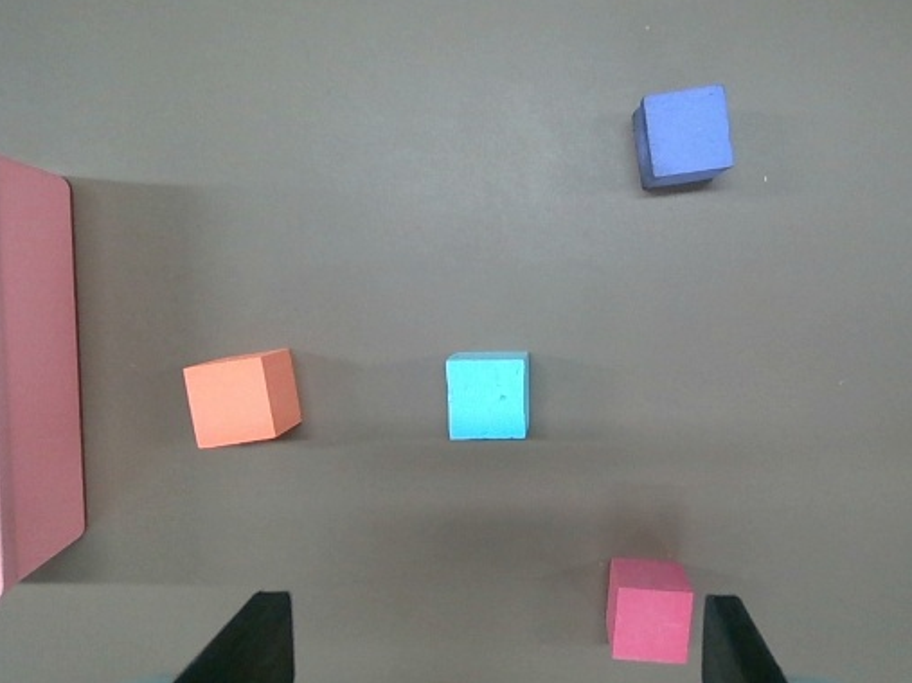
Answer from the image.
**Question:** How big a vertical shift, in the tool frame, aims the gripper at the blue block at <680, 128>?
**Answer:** up 190 mm

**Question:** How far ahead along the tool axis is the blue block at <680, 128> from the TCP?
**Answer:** about 355 mm

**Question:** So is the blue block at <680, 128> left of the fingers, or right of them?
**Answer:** right

